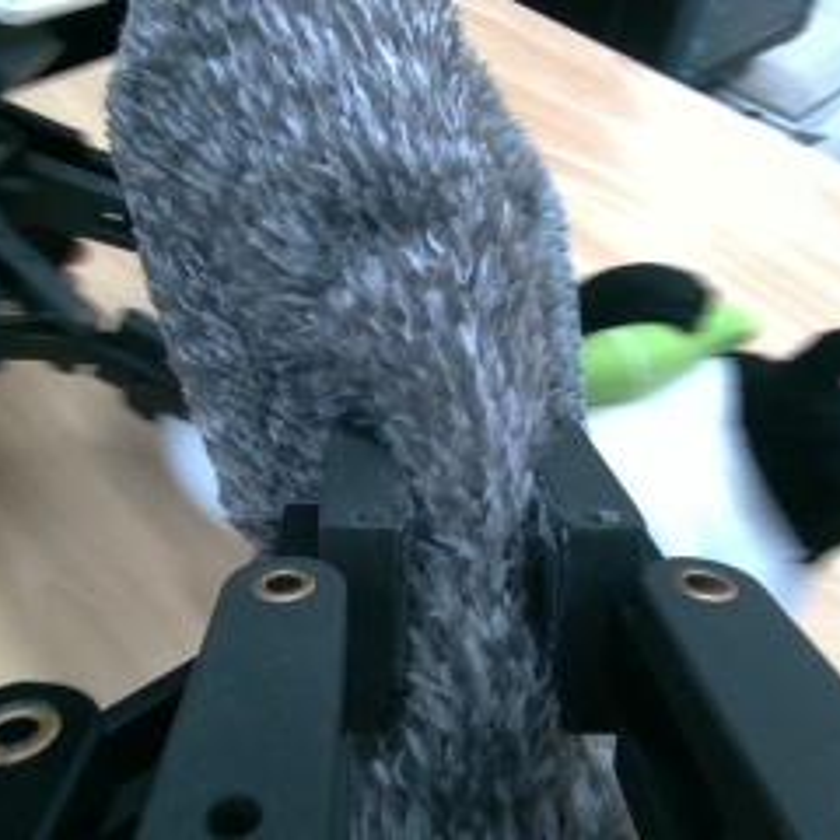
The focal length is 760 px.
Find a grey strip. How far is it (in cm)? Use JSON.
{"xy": [383, 316], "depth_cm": 8.8}
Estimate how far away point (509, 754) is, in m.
0.08
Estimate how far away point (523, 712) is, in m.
0.08
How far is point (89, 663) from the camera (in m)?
0.26
